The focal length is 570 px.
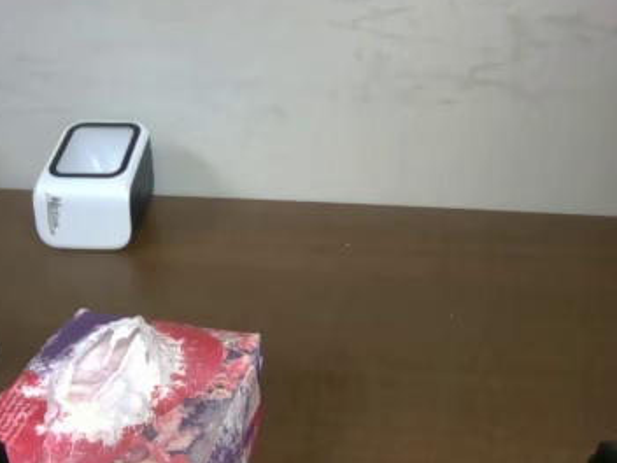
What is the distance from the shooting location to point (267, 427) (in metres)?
0.33

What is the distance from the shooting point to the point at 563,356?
396 millimetres

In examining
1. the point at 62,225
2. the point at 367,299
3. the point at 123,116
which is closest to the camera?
the point at 367,299

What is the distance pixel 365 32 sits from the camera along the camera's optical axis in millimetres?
565

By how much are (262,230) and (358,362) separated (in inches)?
8.59

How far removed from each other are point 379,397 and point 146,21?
43.6cm

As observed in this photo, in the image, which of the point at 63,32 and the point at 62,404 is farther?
the point at 63,32

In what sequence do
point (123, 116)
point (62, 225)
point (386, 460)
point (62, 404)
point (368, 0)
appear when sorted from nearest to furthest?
point (62, 404) < point (386, 460) < point (62, 225) < point (368, 0) < point (123, 116)

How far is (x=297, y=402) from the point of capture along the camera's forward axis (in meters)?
0.35

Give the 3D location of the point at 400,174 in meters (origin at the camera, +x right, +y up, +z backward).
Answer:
(0.099, 0.061, -0.623)

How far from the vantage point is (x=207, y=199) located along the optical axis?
2.101 ft

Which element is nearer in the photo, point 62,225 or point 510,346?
point 510,346

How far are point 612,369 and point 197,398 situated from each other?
28.6 cm

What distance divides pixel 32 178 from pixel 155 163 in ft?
0.50

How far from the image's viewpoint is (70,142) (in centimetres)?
55.5

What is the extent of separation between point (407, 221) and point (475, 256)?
0.303 feet

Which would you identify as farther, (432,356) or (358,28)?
(358,28)

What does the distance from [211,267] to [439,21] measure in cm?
31.7

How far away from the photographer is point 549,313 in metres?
0.45

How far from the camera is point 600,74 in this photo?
0.57 m

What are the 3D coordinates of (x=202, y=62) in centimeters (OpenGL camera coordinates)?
(-10.9, 17.2, -58.8)

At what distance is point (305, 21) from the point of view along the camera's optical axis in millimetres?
565

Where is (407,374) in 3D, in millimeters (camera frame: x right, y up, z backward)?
(66, -95, -375)
